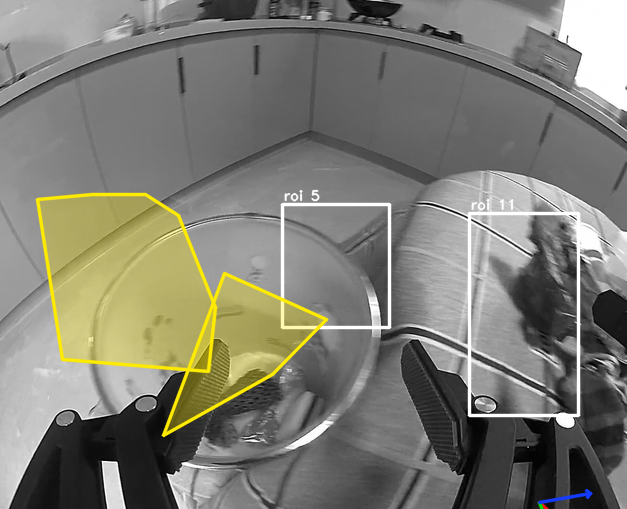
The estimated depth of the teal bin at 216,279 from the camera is 31.8 cm.
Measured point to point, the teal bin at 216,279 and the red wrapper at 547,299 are 31.5 cm apart.
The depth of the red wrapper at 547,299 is 17.6 cm.
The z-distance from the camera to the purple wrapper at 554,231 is 17.4 cm.
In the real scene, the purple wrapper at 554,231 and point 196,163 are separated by 131.5 cm, point to point.
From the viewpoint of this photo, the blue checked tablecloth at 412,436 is 14.2 cm away.
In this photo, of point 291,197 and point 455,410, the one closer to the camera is point 455,410.
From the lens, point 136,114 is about 85.8 cm away.
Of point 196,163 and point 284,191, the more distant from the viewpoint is point 284,191.
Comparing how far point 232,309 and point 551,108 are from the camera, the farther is point 551,108.
